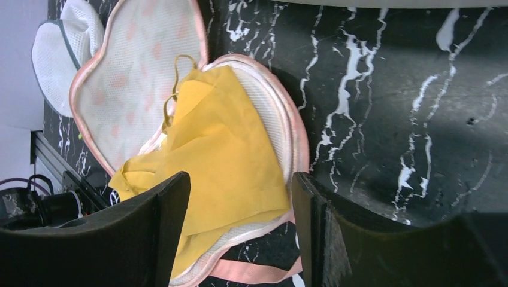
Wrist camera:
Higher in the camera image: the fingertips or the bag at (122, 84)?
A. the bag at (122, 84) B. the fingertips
A
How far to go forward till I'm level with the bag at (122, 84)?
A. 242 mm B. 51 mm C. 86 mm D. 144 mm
A
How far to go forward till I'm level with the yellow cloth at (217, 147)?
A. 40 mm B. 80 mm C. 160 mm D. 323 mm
B
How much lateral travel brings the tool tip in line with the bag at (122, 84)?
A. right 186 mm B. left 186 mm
B
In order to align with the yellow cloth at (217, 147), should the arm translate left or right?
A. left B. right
A
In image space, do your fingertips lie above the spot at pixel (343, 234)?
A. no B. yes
B
